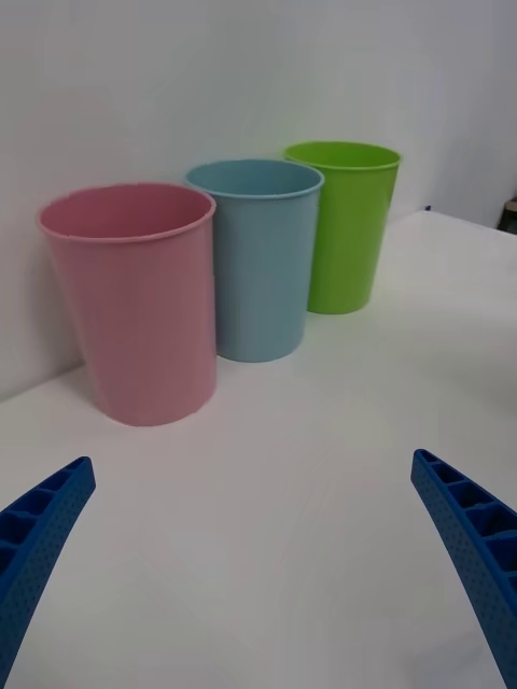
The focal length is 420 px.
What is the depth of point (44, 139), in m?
0.410
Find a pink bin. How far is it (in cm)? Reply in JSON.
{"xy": [139, 303], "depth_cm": 38.0}
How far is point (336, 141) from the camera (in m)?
0.655
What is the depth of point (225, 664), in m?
0.295
